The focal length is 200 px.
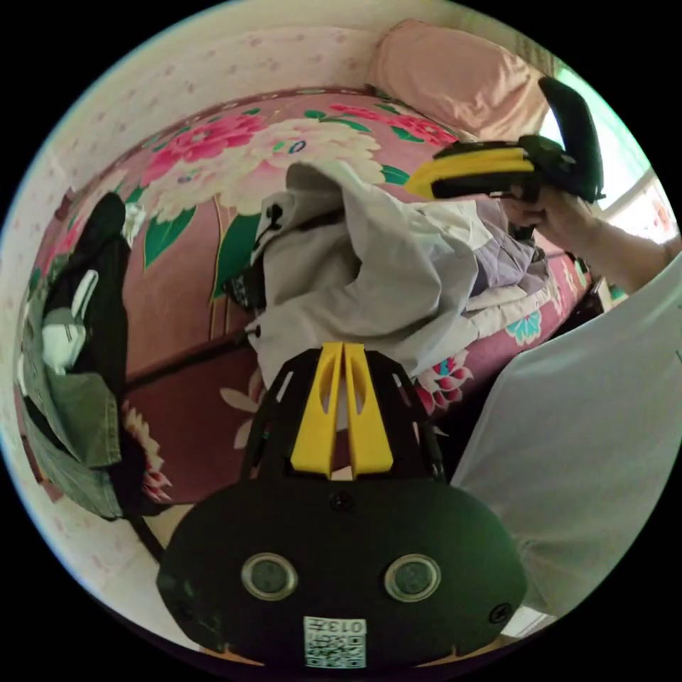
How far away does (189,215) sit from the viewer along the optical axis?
301 millimetres

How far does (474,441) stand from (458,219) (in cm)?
37.9

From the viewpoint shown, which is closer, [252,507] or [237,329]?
[252,507]

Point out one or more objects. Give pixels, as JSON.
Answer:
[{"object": "white sticker", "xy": [334, 641]}]

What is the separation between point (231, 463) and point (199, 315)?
0.22 m

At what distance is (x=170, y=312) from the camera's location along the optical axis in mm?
250

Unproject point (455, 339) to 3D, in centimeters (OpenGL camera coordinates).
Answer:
(16.4, 1.2, -26.6)

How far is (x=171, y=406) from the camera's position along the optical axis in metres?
0.22

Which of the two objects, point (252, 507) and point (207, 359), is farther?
point (207, 359)

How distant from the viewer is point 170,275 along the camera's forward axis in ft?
0.87

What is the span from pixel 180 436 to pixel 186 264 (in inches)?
11.25

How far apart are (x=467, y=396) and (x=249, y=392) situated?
343 millimetres

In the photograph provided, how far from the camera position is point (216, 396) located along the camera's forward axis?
23.7cm

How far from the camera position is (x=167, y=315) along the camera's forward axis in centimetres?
24.8

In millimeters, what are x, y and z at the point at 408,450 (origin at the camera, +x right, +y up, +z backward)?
(23, -37, -64)

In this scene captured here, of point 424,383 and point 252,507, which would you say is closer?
point 252,507

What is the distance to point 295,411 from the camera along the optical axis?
0.258 ft

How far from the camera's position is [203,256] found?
280 millimetres
